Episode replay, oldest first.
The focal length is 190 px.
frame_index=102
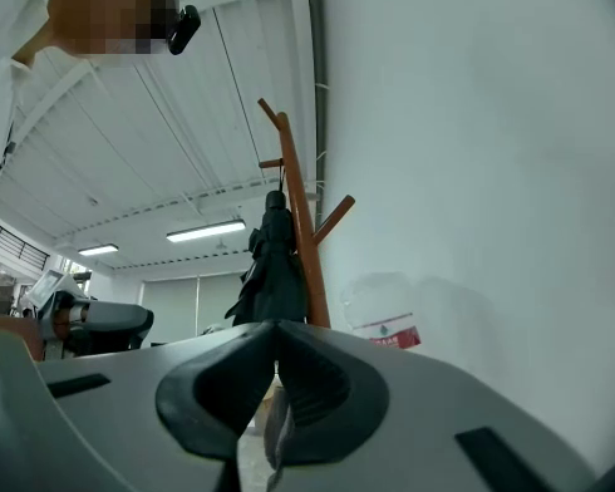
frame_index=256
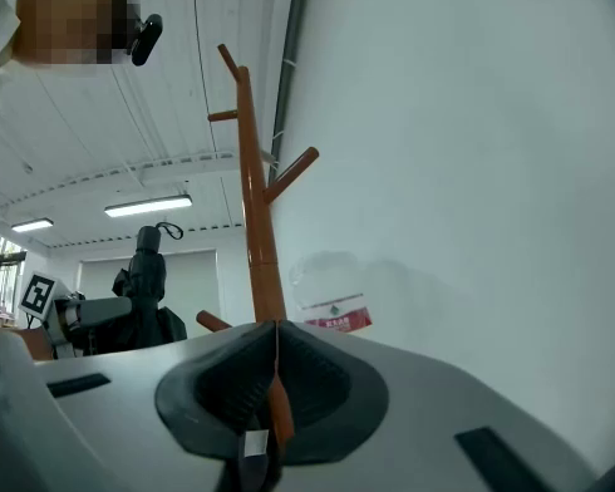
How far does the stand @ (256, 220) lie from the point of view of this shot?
202 millimeters
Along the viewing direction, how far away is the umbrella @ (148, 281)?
223 millimeters
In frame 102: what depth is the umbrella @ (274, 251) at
271 millimeters
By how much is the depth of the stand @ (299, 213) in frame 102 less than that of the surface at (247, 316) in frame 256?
2891 millimeters
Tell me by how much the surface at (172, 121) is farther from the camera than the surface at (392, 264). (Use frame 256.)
683 millimeters
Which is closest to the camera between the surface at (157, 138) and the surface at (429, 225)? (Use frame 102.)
the surface at (429, 225)
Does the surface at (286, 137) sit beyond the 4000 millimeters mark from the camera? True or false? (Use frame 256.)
false
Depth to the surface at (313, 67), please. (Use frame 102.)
1031 millimeters
